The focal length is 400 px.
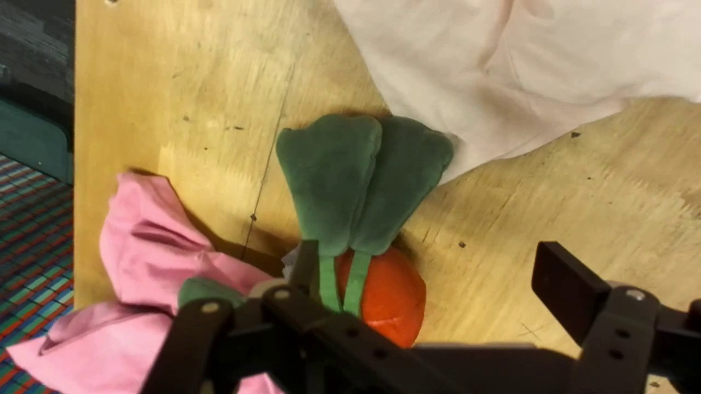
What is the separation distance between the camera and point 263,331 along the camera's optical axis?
110mm

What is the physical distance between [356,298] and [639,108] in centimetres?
17.9

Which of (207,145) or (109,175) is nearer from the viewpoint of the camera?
(207,145)

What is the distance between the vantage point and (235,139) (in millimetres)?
265

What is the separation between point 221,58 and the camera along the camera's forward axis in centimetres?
24.3

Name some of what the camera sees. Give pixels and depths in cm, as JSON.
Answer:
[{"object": "pink cloth", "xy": [148, 268], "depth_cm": 26.6}]

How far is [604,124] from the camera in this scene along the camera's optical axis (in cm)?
21.7

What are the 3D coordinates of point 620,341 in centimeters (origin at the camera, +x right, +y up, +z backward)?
(5.9, -3.1, -8.9)

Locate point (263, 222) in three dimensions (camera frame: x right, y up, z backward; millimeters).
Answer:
(-64, -17, -289)

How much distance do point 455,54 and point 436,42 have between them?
0.012m

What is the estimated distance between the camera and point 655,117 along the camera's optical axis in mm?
211

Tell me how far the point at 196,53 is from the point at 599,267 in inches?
11.18

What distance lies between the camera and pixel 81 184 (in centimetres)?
30.8

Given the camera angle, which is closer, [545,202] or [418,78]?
[418,78]

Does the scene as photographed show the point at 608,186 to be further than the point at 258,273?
No

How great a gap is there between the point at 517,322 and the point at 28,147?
4.829 ft

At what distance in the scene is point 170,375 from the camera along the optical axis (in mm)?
83

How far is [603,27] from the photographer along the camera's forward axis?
0.562 ft
